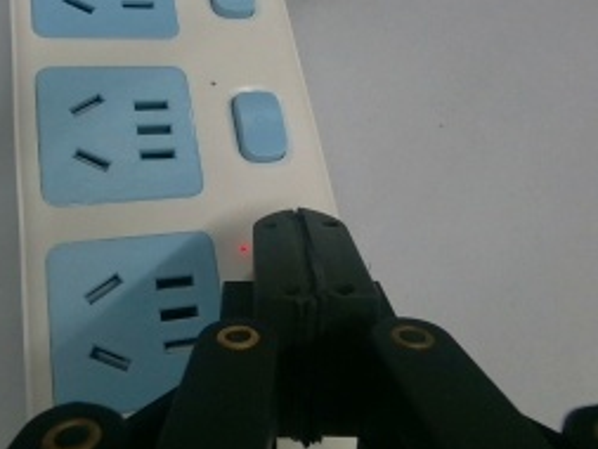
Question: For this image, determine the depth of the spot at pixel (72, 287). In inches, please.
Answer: ~3.8 inches

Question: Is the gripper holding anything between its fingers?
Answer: No, nothing visible

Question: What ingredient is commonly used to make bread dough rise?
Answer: Yeast

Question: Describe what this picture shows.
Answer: A closed black gripper is positioned over a white power strip with blue socket panels and blue switches, lying on a plain grey surface.

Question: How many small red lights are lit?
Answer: There is one small red light lit.

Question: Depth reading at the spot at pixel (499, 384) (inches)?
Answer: ~6.1 inches

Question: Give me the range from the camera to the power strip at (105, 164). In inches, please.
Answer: ~4.2 inches

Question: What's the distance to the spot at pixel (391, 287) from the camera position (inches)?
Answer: ~6.0 inches

